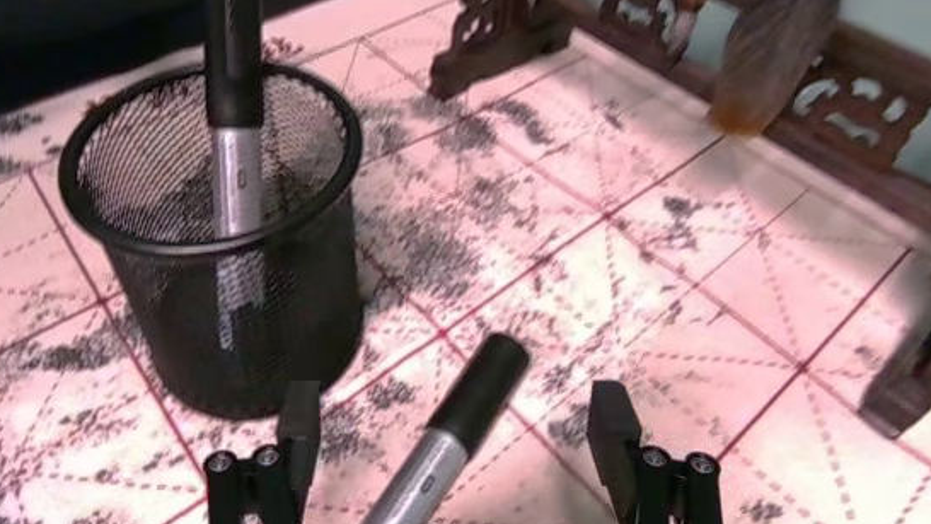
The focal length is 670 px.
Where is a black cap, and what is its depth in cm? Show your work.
Pixel: (474, 401)
Opposite edges: (461, 377), (504, 405)
Size in pixels = sqrt((504 - 461)**2 + (405 - 377)**2) = 51 px
Physical size ~ 1.8 cm
Depth = focal length * physical size / size in pixels = 670 * 1.8 / 51 = 23.6 cm
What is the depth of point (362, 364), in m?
0.262
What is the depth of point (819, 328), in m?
0.277
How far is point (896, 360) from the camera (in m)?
0.266
